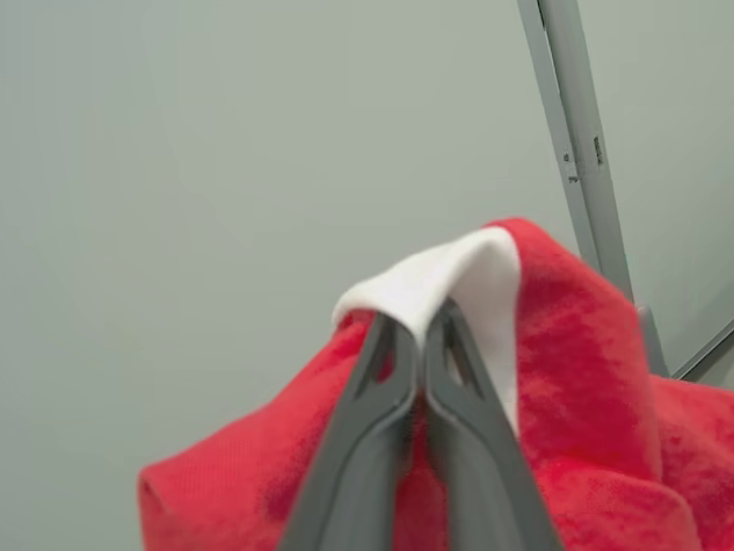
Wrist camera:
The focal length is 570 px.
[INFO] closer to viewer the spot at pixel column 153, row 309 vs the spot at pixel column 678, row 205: spot at pixel column 153, row 309
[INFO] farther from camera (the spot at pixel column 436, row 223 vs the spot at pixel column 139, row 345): spot at pixel column 436, row 223
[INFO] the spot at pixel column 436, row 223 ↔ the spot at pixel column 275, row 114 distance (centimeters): 20.0
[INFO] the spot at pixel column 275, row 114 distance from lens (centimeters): 48.1
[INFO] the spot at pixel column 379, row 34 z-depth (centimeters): 51.1
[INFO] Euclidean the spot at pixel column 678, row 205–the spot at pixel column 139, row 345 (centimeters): 71.9
